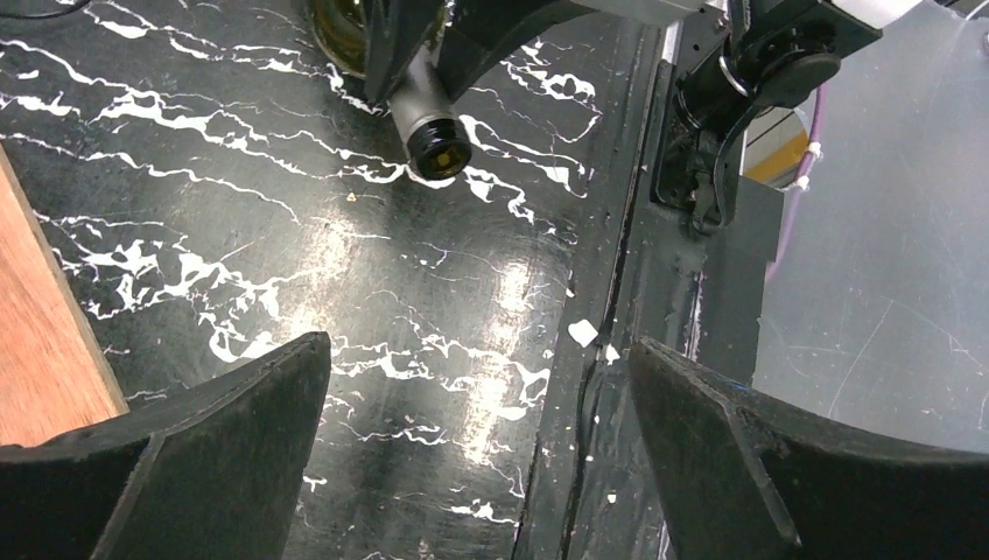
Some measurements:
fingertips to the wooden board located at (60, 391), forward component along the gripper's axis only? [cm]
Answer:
4.8
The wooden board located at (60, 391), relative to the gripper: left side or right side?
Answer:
left
